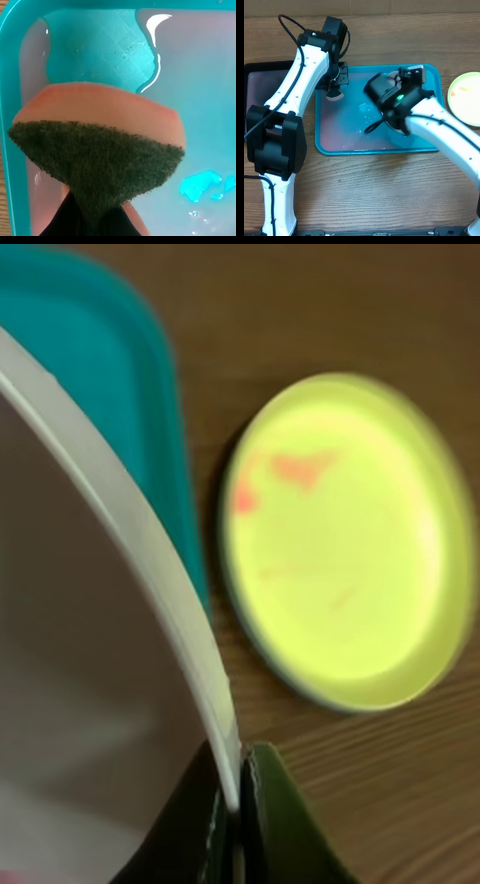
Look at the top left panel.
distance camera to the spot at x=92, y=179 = 2.7 inches
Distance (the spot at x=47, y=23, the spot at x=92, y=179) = 4.5 inches
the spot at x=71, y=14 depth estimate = 5.4 inches
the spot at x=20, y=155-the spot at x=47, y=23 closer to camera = The spot at x=47, y=23
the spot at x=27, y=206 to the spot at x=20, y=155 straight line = 2.0 inches
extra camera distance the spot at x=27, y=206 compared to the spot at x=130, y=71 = 0.9 inches
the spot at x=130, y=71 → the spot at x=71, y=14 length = 2.1 inches
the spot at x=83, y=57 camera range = 5.7 inches
